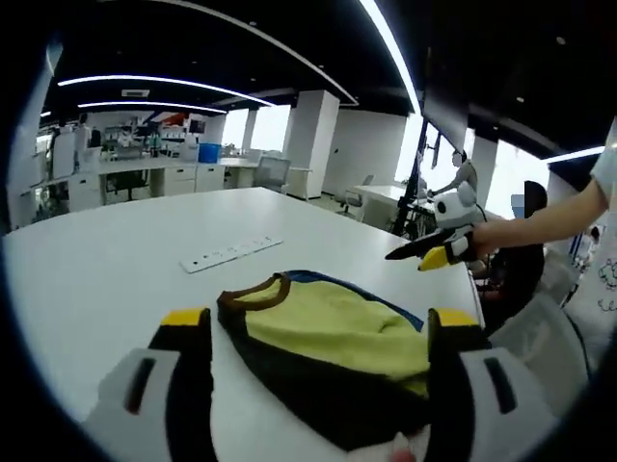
The spot at pixel (x=330, y=86) sits 3.83 m from the camera.
The z-distance from the camera to the garment located at (x=328, y=337) is 0.24 m.
The spot at pixel (x=254, y=182) appears at a camera distance of 2.75 m.
Of the spot at pixel (x=358, y=155) and the pale strip located at (x=231, y=254), nearest the camera position is the pale strip located at (x=231, y=254).
